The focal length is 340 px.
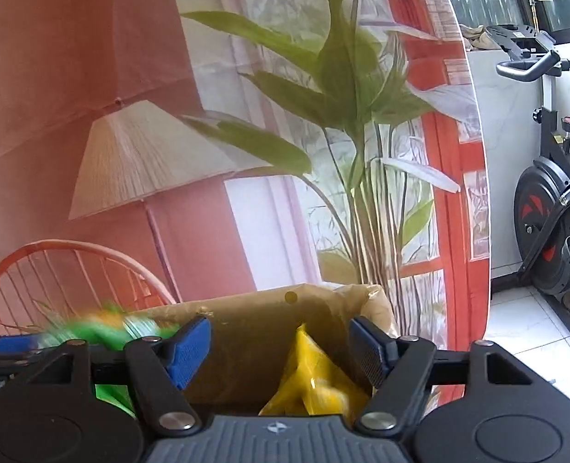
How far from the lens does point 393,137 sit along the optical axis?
425 millimetres

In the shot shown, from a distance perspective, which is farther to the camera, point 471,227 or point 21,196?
point 471,227

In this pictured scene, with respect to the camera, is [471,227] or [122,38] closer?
[122,38]

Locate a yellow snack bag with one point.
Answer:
(317, 378)

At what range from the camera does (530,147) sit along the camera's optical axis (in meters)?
1.171

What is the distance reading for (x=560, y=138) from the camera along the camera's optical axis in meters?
0.781

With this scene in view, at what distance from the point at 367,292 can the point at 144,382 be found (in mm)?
204

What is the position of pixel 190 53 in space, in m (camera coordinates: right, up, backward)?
(-0.114, 0.217, -0.366)

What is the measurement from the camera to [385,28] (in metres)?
0.382

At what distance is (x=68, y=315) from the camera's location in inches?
17.39

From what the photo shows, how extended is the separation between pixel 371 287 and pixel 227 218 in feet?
0.777

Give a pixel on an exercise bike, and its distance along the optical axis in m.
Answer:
[565, 208], 0.793 m

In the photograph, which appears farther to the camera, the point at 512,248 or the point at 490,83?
the point at 512,248

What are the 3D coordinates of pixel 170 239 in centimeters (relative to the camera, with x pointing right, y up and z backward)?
(-14.9, -1.0, -43.2)

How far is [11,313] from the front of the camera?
0.424 metres

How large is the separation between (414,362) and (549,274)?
128.3cm

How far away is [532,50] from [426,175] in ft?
2.938

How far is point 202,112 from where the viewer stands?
0.390 metres

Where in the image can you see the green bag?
(110, 328)

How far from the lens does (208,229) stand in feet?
1.428
